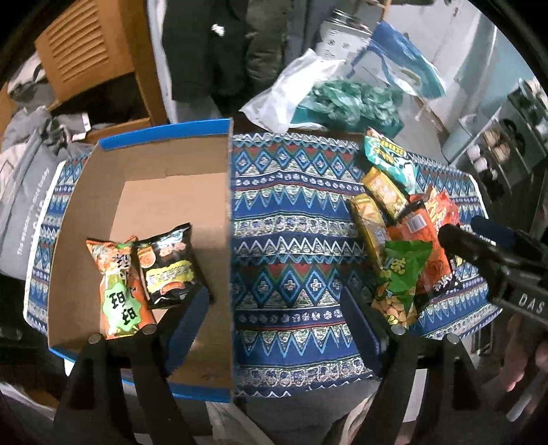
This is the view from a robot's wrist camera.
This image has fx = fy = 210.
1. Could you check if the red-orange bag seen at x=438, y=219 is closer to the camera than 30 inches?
Yes
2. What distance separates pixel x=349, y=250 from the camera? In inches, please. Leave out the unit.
11.9
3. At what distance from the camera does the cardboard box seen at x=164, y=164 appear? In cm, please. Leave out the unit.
29.5
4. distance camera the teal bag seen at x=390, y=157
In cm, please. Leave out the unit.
34.1
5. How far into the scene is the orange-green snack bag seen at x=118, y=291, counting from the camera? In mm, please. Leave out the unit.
196
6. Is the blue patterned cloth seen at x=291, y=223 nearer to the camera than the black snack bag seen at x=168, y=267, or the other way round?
black snack bag
